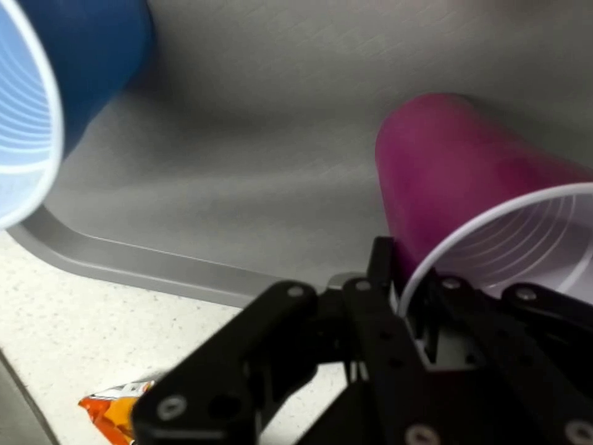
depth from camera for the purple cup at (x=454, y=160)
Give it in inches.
5.9
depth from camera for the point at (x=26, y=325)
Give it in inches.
13.0
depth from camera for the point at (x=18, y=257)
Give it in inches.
11.8
